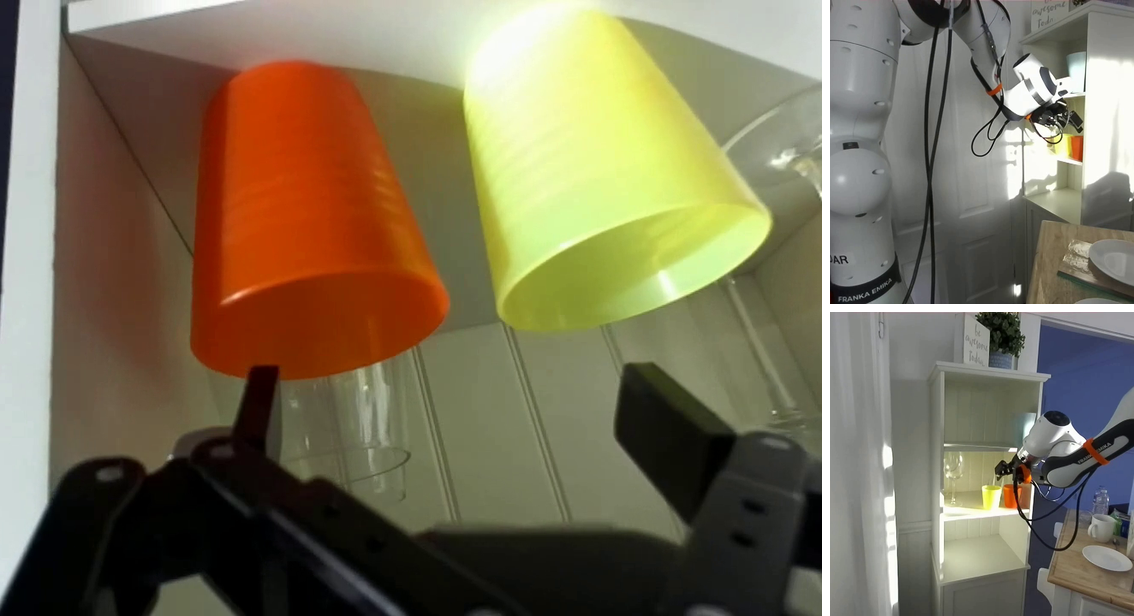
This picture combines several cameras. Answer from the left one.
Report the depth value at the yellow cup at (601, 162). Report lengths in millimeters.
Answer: It's 168 millimeters away.
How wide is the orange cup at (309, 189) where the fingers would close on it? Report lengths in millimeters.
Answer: I'd estimate 64 millimeters.
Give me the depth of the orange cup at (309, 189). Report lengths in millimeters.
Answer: 167 millimeters or so.
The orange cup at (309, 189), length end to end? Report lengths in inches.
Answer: 4.0 inches, roughly.
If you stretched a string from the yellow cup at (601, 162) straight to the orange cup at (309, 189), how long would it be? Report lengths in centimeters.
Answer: It's about 7.8 centimeters.
